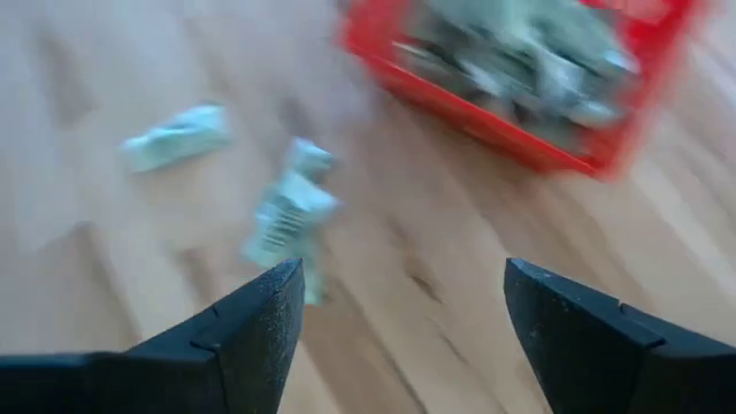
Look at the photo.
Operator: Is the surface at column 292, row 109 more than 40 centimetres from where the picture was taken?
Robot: no
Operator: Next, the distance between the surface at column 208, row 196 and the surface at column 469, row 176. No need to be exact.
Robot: 17 centimetres
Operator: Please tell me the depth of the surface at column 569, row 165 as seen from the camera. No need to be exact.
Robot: 18 centimetres
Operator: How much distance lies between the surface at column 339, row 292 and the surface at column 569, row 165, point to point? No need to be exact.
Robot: 15 centimetres
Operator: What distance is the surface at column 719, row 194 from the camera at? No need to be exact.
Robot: 22 centimetres
